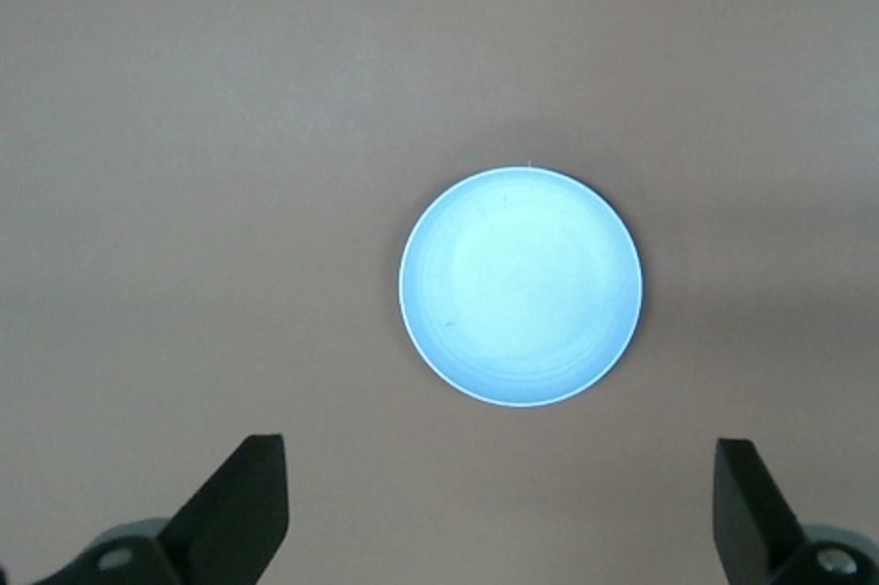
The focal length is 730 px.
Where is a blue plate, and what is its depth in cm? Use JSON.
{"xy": [523, 284], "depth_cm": 60.9}
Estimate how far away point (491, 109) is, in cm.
60.5
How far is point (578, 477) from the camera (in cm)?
63.2
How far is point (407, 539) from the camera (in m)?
0.641
